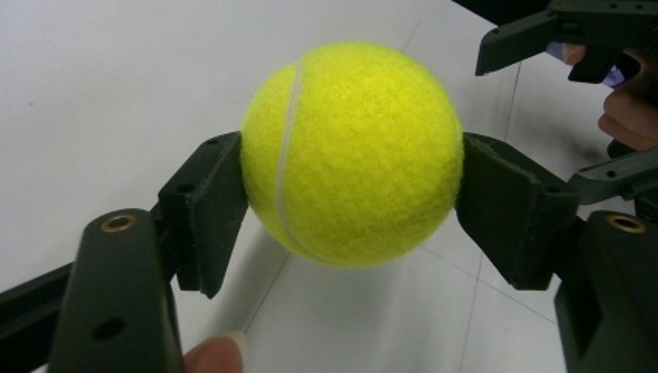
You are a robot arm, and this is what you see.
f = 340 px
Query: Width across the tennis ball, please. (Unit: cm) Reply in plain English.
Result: Looks like 6.3 centimetres.
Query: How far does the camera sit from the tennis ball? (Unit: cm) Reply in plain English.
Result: Close to 8.4 centimetres.
